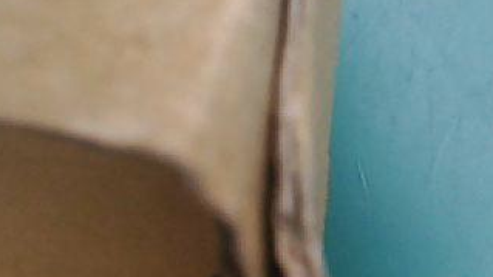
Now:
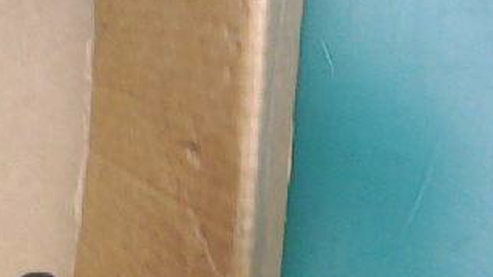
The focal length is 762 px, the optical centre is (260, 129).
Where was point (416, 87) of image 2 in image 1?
[450, 220]
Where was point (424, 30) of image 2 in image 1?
[462, 164]
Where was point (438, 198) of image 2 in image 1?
out of view
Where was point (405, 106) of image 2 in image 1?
[438, 238]
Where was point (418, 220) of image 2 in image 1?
out of view
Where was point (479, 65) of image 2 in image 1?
out of view
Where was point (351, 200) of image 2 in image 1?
out of view
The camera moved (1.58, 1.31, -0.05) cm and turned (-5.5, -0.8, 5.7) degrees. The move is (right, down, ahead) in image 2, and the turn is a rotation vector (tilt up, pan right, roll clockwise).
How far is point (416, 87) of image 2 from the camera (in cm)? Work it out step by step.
Match in image 1: (450, 220)
Lens distortion: small
Corrected for the turn = (450, 220) rotated by (5.5, 0.8, -5.7) degrees = (465, 127)
Shift in x = 465 − 416 = 49 px
Pixels from centre = 465 − 260 = 205 px
Depth = (focal length × move right − pixels from centre × move ahead) / shift = (762 × 1.58 − 205 × (-0.05)) / 49 = (1203.96 − (-10.25)) / 49 = 1214.21 / 49 = 24.8 cm
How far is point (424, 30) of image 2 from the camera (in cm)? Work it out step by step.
Match in image 1: (462, 164)
Lens distortion: small
Corrected for the turn = (462, 164) rotated by (5.5, 0.8, -5.7) degrees = (473, 70)
Shift in x = 473 − 424 = 49 px
Pixels from centre = 473 − 260 = 213 px
Depth = (focal length × move right − pixels from centre × move ahead) / shift = (762 × 1.58 − 213 × (-0.05)) / 49 = (1203.96 − (-10.65)) / 49 = 1214.61 / 49 = 24.8 cm
